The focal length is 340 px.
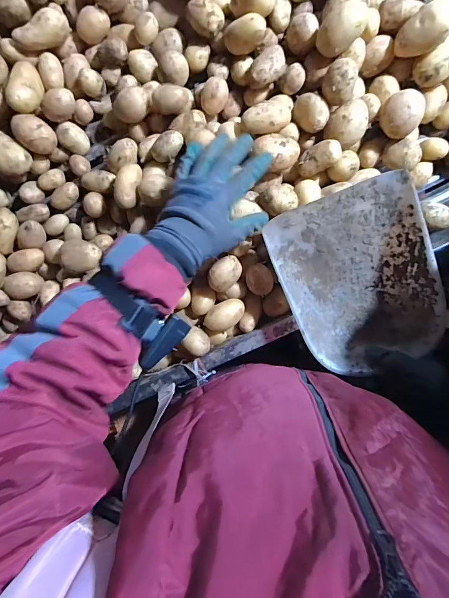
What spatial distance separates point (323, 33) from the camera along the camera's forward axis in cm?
43.5

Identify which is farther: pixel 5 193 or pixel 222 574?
pixel 5 193

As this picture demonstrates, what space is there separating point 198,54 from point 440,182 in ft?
1.331

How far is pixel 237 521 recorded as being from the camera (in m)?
0.202

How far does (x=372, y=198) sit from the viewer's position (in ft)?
1.425

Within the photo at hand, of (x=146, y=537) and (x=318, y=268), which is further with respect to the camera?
(x=318, y=268)

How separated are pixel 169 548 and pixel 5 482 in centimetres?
12.0

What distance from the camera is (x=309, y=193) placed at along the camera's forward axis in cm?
48.2

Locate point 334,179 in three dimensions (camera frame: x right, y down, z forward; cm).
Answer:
(15.8, -17.2, 49.4)

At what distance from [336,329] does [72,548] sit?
41.2cm

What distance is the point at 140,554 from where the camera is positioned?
0.184 m

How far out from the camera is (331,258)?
0.485 meters

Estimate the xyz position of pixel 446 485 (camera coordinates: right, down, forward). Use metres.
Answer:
(0.157, 0.131, 0.243)

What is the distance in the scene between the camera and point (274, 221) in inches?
18.11

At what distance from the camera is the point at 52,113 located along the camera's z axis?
49.0 cm

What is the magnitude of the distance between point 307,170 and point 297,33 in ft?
0.563

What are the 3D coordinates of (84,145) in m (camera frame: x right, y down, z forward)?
(-0.218, -0.239, 0.536)

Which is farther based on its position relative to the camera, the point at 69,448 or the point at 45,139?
the point at 45,139

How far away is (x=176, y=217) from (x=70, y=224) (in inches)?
9.41

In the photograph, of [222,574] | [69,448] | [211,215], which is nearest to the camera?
[222,574]

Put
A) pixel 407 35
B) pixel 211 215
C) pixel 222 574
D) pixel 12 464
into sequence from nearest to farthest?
pixel 222 574 < pixel 12 464 < pixel 211 215 < pixel 407 35

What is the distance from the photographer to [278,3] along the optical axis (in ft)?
1.508

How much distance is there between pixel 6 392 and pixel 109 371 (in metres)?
0.090
